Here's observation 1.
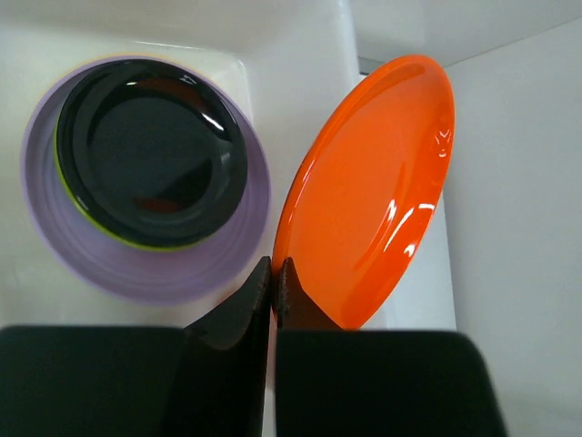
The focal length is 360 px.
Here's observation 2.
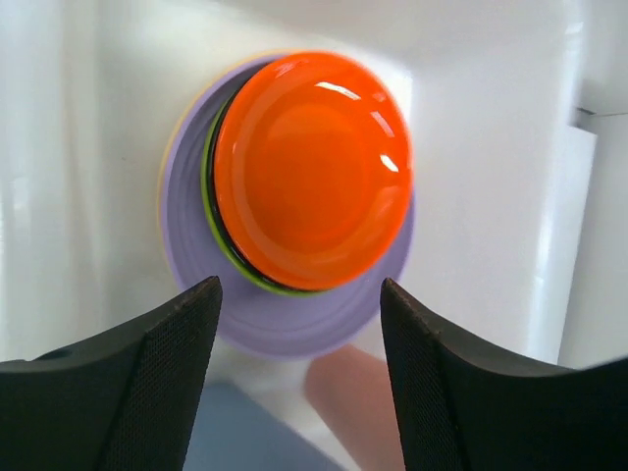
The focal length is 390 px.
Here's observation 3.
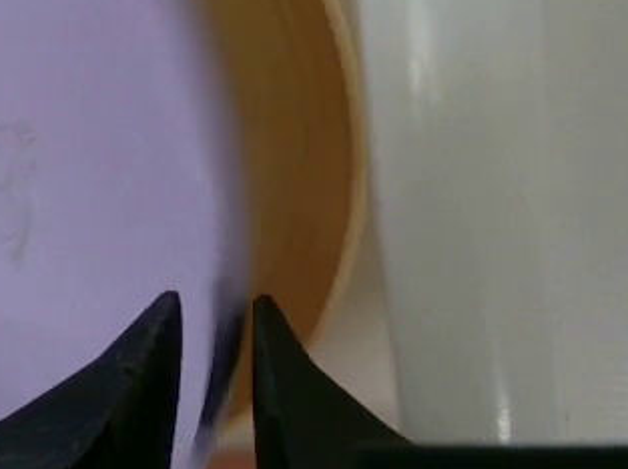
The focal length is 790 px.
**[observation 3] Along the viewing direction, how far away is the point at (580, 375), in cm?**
21.6cm

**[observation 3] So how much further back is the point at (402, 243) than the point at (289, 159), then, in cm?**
3.0cm

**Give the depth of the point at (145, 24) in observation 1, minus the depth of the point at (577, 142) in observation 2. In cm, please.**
-24.3cm

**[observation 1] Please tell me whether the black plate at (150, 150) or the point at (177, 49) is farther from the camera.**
the point at (177, 49)

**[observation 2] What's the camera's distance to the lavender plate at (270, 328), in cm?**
27.3cm

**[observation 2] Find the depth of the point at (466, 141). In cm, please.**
31.2cm

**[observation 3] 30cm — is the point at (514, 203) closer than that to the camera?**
yes

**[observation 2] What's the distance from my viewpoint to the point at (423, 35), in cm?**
28.6cm

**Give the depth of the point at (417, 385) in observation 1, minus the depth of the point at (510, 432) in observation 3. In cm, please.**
-19.6cm

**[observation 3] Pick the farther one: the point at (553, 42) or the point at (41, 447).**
the point at (553, 42)

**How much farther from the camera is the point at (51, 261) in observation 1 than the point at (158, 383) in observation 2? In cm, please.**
17.8cm

